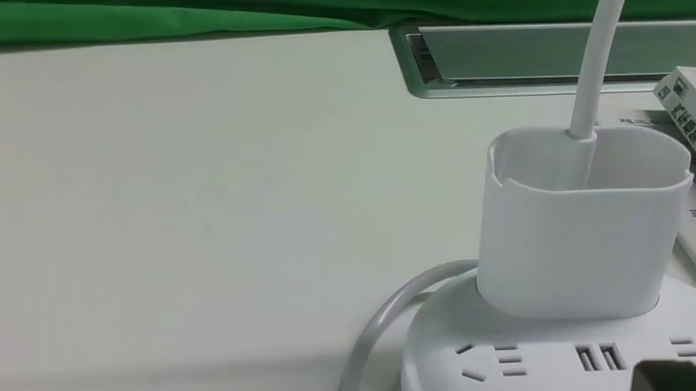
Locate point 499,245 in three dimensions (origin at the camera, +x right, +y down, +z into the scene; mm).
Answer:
(54, 18, 308)

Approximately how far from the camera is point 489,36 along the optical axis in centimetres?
60.5

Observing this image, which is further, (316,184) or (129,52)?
(129,52)

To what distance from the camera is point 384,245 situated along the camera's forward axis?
412 mm

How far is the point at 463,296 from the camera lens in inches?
13.00

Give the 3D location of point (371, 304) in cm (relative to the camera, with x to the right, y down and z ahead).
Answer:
(1.0, 4.7, 37.7)

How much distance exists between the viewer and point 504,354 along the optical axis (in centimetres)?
30.4

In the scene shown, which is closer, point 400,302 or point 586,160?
point 586,160

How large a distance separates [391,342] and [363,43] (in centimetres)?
30.5

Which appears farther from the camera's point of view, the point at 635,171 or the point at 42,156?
the point at 42,156

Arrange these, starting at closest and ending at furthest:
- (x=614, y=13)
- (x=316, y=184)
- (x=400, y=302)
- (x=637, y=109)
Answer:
1. (x=614, y=13)
2. (x=400, y=302)
3. (x=316, y=184)
4. (x=637, y=109)

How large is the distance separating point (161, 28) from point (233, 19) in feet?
0.17

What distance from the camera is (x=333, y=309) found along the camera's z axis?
373 millimetres

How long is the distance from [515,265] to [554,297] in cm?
1.9

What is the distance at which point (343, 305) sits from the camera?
1.232 ft

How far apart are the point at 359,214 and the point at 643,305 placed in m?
0.16

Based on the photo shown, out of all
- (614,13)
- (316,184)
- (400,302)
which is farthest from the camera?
(316,184)

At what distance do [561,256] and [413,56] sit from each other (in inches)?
11.88

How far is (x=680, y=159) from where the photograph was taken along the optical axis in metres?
0.30

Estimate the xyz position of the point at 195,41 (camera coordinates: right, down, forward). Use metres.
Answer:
(-0.106, -0.107, 0.613)

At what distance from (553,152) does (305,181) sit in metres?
0.18

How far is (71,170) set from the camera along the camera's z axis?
1.547ft

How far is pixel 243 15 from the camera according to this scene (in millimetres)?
632
